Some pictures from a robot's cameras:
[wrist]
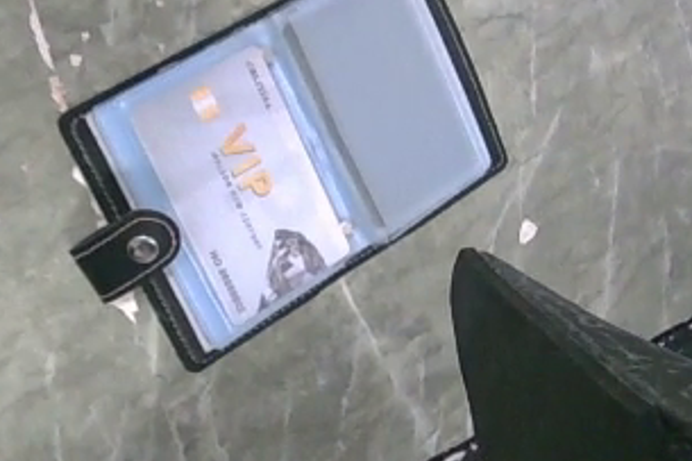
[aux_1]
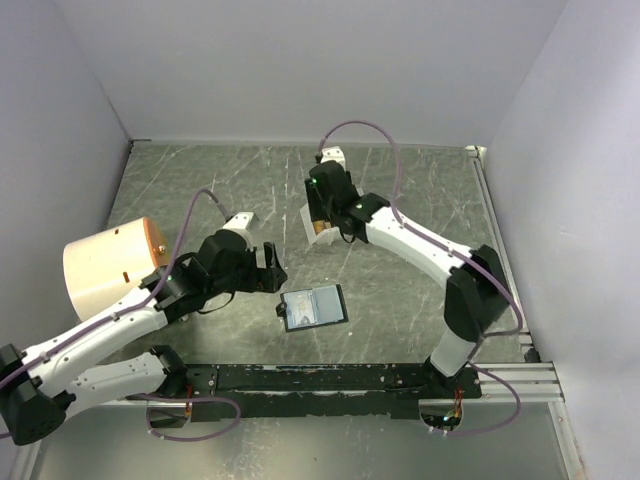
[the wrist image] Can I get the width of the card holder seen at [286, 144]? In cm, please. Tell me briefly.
Roughly 10.1 centimeters.

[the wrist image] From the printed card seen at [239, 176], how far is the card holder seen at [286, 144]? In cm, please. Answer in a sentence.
It's about 2.2 centimeters.

